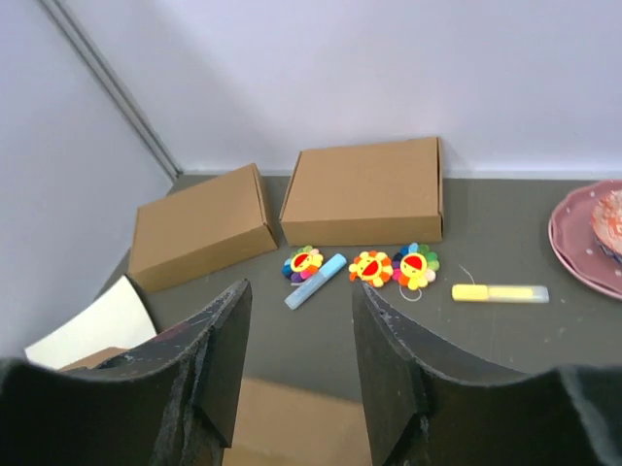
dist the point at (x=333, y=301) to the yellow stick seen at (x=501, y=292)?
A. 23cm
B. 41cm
A
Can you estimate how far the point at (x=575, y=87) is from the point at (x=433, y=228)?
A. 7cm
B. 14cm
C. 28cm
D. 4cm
C
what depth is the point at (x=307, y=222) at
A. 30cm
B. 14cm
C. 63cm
C
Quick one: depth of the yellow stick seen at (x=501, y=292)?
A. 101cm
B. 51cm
B
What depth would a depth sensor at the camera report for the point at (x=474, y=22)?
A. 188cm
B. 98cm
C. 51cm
C
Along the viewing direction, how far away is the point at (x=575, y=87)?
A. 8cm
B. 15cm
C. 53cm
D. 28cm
C
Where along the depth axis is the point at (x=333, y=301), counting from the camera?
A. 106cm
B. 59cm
B
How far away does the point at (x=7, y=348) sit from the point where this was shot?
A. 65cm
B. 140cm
A
